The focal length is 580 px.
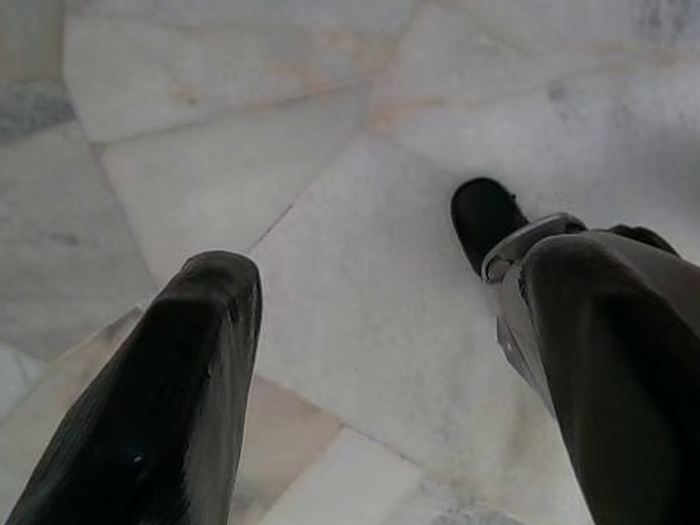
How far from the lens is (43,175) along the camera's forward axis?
2.282 feet

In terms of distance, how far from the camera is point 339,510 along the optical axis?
71.2 cm

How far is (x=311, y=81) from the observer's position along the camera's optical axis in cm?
62.7

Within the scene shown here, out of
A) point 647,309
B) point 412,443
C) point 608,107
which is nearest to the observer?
point 647,309

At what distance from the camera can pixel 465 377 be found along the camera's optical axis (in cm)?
65.6

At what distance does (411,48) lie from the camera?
606 mm

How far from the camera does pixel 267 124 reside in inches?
25.30

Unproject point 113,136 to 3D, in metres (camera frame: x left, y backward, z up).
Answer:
(0.279, -0.671, 0.150)

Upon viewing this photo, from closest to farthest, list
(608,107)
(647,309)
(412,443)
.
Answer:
(647,309) → (608,107) → (412,443)

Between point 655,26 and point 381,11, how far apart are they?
282 millimetres

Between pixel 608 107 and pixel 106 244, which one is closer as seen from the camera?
pixel 608 107

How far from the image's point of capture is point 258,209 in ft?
2.17

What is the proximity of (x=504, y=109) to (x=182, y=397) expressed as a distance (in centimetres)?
60.2

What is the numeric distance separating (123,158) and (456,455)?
52.3cm

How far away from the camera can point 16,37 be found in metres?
0.67

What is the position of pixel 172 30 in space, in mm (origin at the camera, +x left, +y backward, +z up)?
(201, -639, 264)

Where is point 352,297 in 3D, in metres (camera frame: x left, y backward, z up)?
(-0.003, -0.663, -0.039)

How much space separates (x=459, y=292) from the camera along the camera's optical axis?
0.64 m

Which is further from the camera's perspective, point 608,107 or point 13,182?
point 13,182

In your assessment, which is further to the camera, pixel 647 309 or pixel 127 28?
pixel 127 28

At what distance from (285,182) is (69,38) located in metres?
0.31

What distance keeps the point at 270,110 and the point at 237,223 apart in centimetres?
13.5

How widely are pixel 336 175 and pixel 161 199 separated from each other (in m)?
0.21
